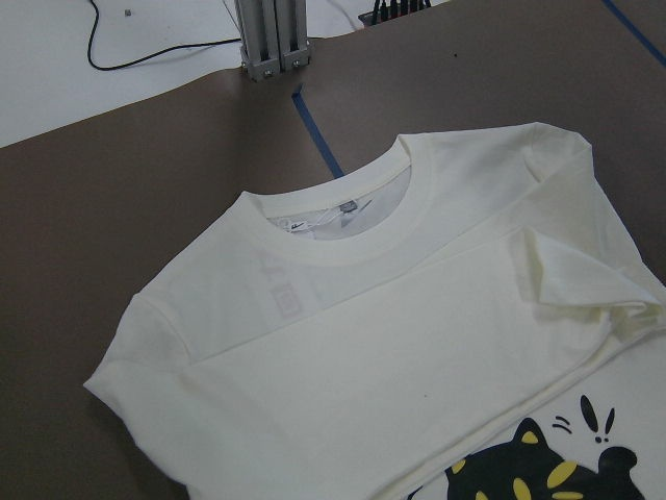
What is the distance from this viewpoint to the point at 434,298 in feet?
1.363

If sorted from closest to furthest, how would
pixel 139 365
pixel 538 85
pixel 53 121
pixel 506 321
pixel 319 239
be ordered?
pixel 139 365 < pixel 506 321 < pixel 319 239 < pixel 538 85 < pixel 53 121

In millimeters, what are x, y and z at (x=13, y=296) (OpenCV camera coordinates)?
(-272, 37, 410)

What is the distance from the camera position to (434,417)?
1.219ft

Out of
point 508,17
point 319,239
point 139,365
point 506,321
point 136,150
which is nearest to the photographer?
point 139,365

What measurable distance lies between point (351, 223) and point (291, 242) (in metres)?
0.057

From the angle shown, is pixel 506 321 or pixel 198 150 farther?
pixel 198 150

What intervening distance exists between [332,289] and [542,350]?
0.179 metres

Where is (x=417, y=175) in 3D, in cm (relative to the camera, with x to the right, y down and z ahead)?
(8.1, -7.5, 46.8)

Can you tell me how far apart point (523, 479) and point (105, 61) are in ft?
2.271

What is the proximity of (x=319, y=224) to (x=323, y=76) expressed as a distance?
7.04 inches

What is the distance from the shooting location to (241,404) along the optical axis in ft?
1.225

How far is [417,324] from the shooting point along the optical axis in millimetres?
405

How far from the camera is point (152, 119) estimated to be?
0.490m

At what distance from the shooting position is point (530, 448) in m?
0.367

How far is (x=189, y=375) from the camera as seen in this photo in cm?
38.3

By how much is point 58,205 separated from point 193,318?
0.174 meters

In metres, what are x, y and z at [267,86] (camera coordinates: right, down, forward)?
(-0.069, -0.174, 0.508)

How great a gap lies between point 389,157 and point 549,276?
184 mm

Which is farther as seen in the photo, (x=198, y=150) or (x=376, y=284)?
(x=198, y=150)

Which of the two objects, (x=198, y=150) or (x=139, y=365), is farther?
(x=198, y=150)

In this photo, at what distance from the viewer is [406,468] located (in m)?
0.354

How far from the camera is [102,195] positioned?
0.453 metres
